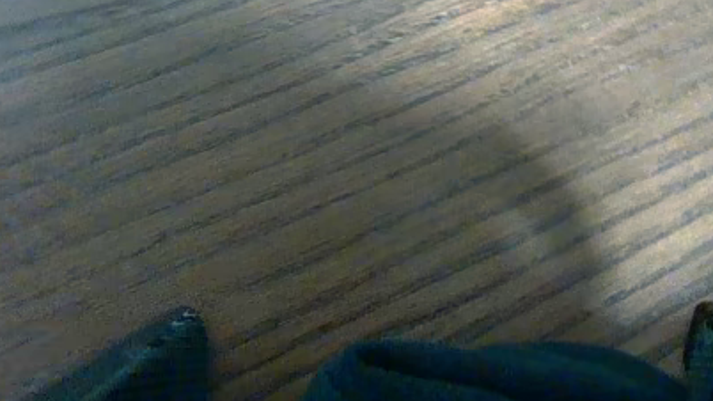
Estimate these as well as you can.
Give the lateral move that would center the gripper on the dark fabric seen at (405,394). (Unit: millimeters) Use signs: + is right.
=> -4
